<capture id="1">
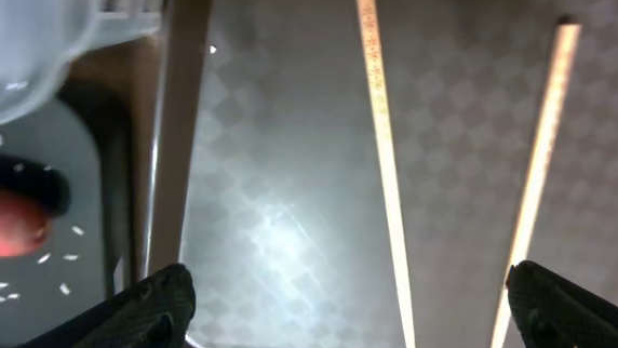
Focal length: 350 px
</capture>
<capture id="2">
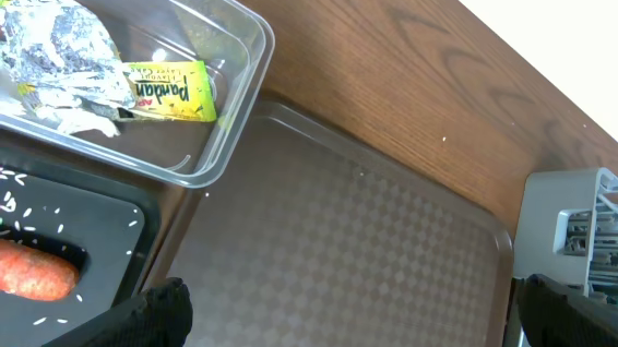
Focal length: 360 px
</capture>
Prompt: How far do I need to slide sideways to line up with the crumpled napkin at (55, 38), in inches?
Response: Just about 7.9in to the left.

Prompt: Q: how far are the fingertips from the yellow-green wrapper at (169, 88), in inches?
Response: About 10.8in from the yellow-green wrapper at (169, 88).

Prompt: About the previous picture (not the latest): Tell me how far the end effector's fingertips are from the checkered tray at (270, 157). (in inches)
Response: Distance is 3.6in.

